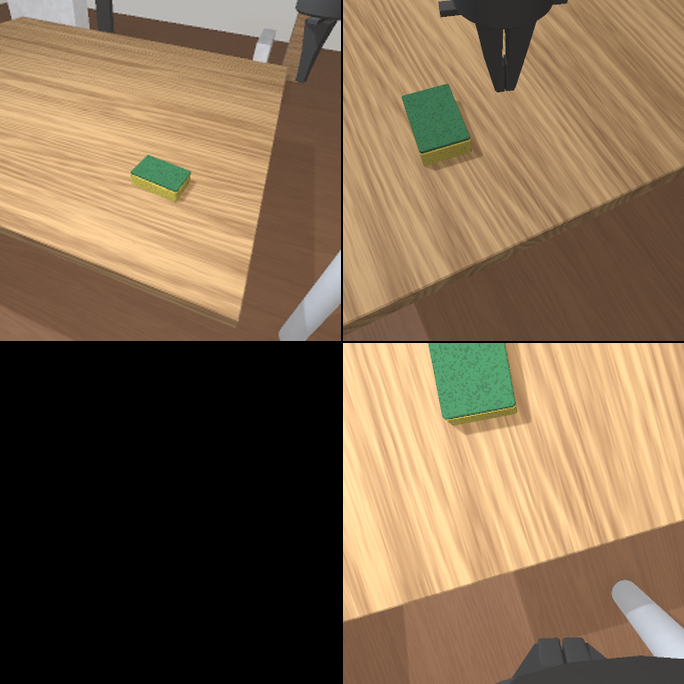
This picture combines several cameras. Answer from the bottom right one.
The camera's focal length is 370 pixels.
Not the pixel distance, the real one: how far is pixel (494,610) from pixel (438,570) (millimeters)? -> Roughly 916mm
From this vantage point, how far off is the sponge located at (469,357) (millimeters)? -> Roughly 367mm
Camera distance of pixel (358,566) (millimeters)? -> Roughly 421mm
So how far away from us is pixel (494,610) in this picture (millimeters)? -> Roughly 1289mm
